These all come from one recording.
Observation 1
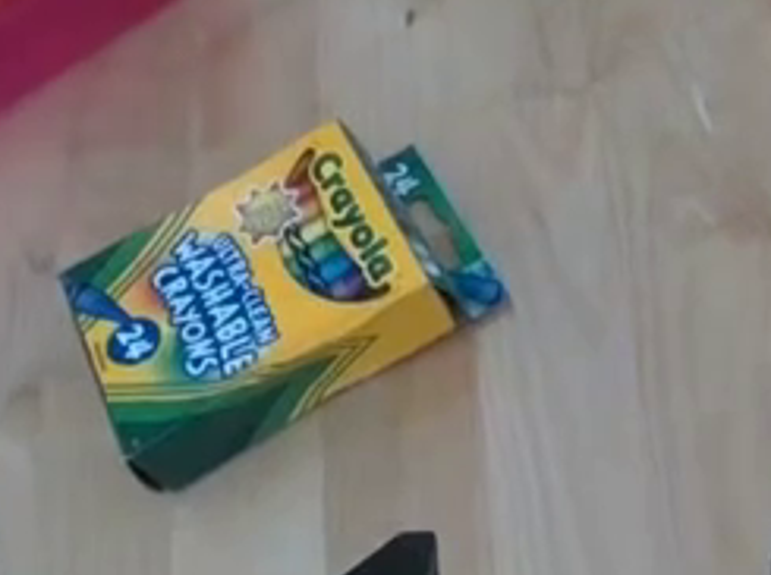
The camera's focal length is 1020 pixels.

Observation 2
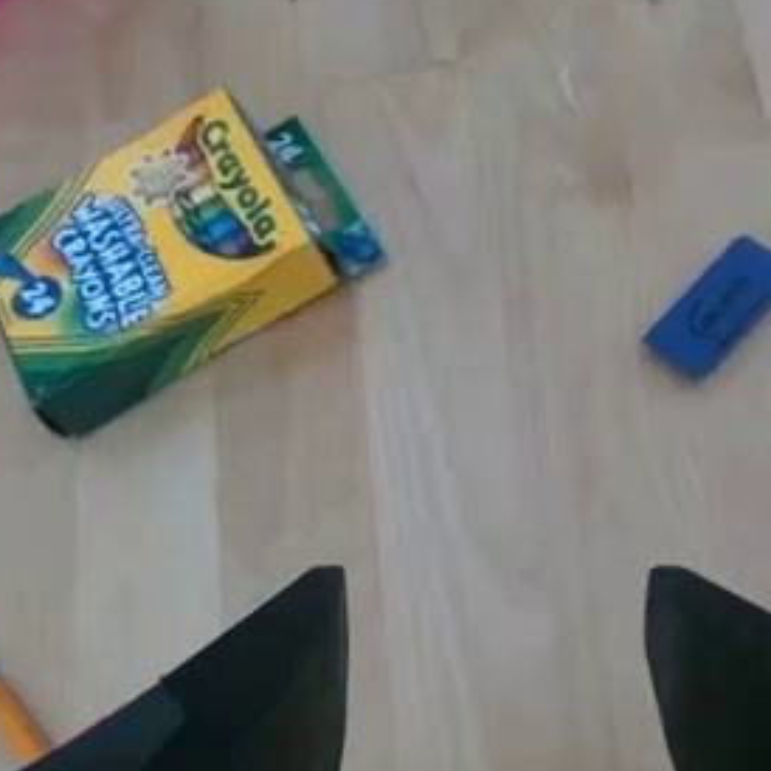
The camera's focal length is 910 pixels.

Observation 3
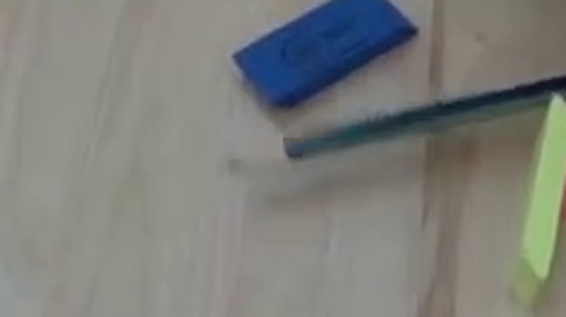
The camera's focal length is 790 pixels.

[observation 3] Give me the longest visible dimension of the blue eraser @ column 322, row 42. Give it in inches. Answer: 1.8
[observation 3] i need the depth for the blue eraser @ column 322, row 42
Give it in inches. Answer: 8.4
